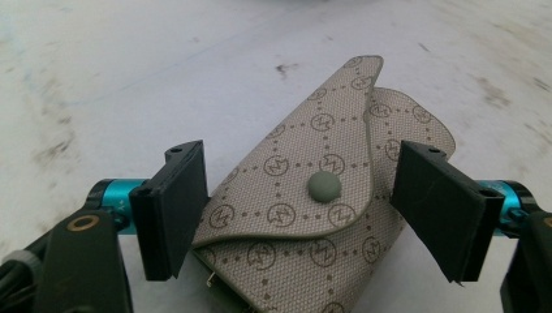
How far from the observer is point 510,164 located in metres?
0.132

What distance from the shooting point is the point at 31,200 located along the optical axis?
0.396 ft

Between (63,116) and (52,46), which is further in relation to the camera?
(52,46)

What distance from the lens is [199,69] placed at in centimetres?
16.2

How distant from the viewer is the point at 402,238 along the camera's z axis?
114mm

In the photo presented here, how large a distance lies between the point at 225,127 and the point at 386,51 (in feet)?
0.357

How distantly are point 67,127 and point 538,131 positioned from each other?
9.37 inches

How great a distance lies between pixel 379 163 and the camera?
0.105 meters

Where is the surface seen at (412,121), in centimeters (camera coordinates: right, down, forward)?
(5.6, -1.4, 11.7)

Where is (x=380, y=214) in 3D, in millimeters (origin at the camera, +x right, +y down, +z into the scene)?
(36, 20, 96)

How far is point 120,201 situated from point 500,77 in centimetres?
20.0

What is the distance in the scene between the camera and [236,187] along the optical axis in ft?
0.316

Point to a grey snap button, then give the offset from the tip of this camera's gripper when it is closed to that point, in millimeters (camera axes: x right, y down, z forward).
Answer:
(323, 184), offset (5, 1, -25)

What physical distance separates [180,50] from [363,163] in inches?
5.25

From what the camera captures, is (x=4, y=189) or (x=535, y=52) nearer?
(x=4, y=189)

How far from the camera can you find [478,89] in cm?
15.7

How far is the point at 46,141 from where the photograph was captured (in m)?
0.136

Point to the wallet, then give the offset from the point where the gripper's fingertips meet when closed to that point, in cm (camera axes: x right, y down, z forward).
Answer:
[313, 215], offset (0.2, 1.1, -2.6)

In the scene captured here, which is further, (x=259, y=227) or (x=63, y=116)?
(x=63, y=116)
